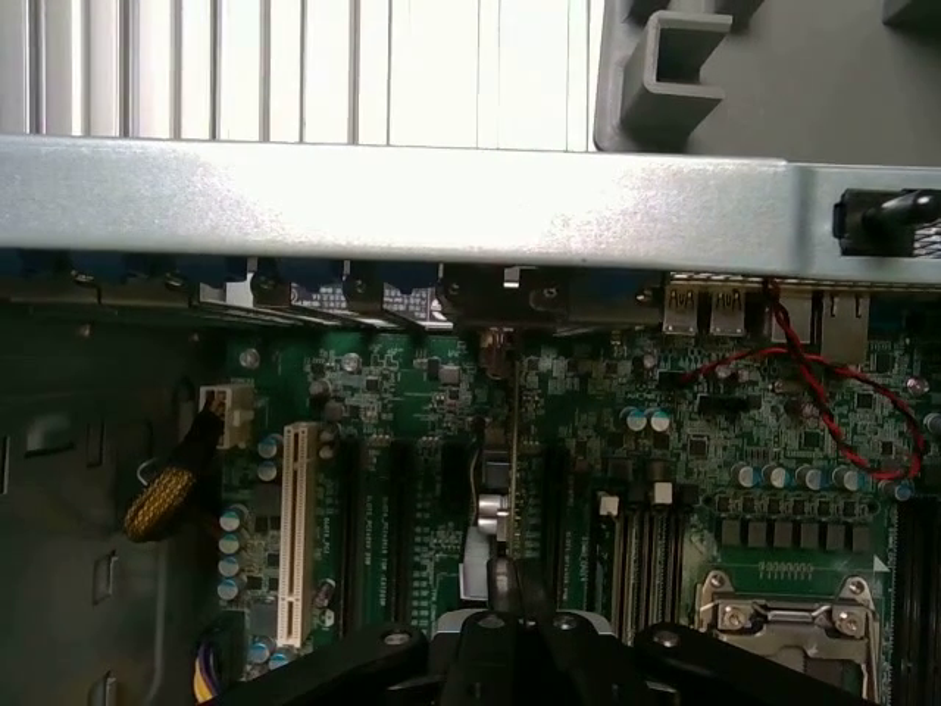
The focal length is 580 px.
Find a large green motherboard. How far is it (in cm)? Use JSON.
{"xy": [703, 506], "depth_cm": 23.4}
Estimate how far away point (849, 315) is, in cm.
20.4
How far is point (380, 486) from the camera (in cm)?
23.6
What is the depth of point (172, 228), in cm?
8.4
